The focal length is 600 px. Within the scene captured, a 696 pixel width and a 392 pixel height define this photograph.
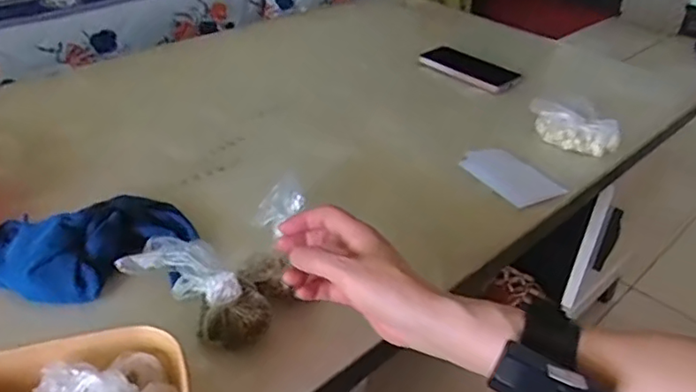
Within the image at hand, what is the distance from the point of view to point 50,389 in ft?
1.270

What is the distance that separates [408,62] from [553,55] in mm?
481

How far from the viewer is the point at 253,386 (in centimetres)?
47.5

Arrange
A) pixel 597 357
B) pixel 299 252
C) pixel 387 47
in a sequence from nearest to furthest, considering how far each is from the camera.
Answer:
pixel 597 357
pixel 299 252
pixel 387 47

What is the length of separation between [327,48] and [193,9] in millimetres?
466

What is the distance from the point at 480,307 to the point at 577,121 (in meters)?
0.520

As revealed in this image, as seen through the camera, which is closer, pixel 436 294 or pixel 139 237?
pixel 436 294

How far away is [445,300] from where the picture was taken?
16.51 inches

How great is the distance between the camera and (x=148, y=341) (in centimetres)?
43.1

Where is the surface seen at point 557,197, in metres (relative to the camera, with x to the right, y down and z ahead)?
(0.262, 0.002, 0.746)

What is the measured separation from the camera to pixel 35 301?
51.8 cm

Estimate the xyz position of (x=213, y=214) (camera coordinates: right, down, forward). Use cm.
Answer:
(-14.9, 2.0, 66.0)

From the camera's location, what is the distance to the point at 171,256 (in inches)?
19.46

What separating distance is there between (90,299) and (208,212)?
0.171 m

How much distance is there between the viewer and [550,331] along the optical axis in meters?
0.416

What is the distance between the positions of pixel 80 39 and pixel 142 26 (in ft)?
0.471

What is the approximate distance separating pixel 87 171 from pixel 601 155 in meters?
0.676

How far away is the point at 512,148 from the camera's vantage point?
0.902 m

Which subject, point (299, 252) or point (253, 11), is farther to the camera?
point (253, 11)

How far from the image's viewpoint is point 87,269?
524 mm

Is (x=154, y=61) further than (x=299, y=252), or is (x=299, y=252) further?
(x=154, y=61)

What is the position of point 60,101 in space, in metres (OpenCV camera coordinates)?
(-0.390, -0.128, 0.811)

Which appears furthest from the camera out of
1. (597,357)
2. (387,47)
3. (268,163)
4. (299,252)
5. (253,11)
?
(253,11)
